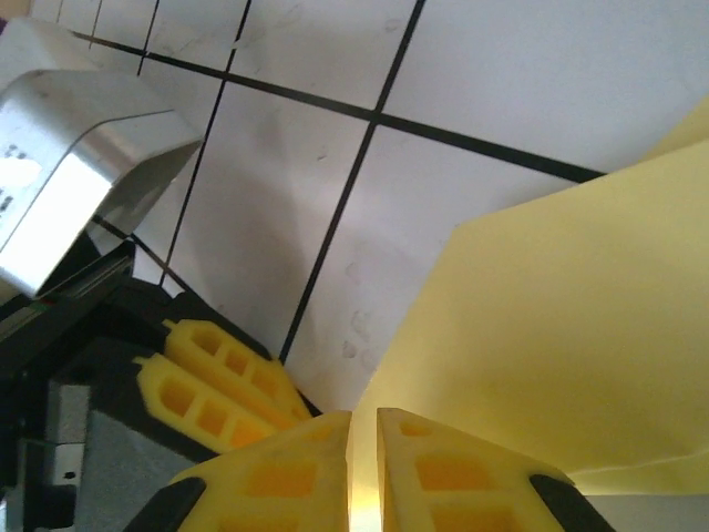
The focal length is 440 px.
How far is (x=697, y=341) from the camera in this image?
3.34 inches

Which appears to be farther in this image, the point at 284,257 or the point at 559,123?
the point at 284,257

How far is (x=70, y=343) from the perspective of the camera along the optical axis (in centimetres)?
11.5

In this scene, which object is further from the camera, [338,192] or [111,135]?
[338,192]

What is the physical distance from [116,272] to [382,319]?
3.49 inches

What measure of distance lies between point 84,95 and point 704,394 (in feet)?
0.44

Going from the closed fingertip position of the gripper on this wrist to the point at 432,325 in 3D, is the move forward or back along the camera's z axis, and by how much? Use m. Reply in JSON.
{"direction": "forward", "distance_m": 0.033}

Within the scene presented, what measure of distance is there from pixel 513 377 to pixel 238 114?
0.16 metres

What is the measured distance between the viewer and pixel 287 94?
17.7 centimetres

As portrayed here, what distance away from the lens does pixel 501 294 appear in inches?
4.46

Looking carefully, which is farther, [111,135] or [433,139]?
[433,139]

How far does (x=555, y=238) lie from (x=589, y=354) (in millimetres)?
28

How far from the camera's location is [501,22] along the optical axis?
12.1 cm

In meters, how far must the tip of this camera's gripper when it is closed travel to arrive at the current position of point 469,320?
0.04

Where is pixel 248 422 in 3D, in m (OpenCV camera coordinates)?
(-0.030, 0.044, 0.126)

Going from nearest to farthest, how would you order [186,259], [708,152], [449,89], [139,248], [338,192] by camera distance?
[708,152] < [449,89] < [338,192] < [186,259] < [139,248]

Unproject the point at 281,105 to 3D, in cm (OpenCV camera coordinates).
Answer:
(-2.9, -6.7, 17.8)

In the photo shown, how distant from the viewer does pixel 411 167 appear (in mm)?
136

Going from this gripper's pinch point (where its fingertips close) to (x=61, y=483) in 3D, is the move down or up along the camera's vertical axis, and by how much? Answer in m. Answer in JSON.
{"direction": "down", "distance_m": 0.022}

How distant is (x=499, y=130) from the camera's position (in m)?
0.12

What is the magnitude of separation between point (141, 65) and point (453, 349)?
0.27 meters

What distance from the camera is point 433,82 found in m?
0.13

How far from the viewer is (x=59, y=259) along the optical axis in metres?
0.10

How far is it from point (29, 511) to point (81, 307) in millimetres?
58

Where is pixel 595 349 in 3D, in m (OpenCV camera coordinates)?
(0.054, 0.018, 0.097)

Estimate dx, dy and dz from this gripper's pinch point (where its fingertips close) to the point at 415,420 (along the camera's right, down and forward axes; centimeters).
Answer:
(1.0, -0.6, -1.1)

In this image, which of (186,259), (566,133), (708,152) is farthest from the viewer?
(186,259)
